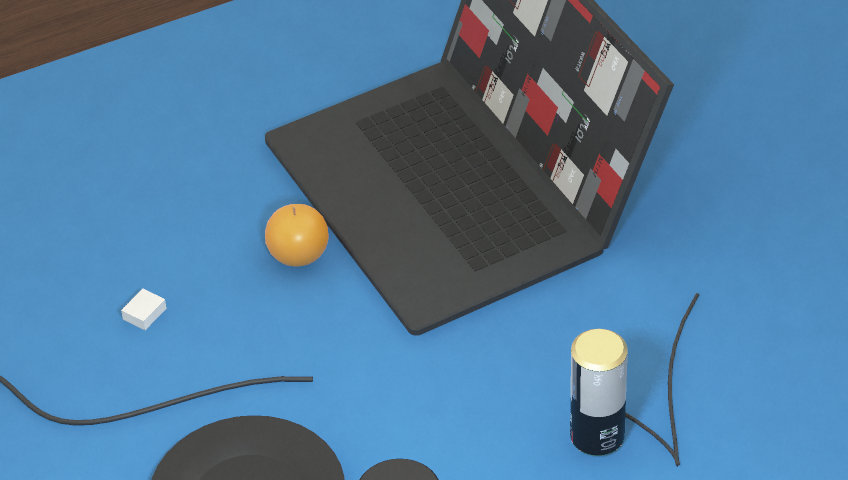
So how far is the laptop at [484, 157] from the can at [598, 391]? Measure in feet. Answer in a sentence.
Going straight from the laptop at [484, 157] to the can at [598, 391] covers 1.4 ft.
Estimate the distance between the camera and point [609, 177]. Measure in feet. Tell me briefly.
The z-distance from the camera to point [609, 177] is 8.4 ft.
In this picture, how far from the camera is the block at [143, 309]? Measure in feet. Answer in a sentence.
From where the picture was taken, the block at [143, 309] is about 8.3 ft away.
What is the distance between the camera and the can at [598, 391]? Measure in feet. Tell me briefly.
The depth at the can at [598, 391] is 7.7 ft.
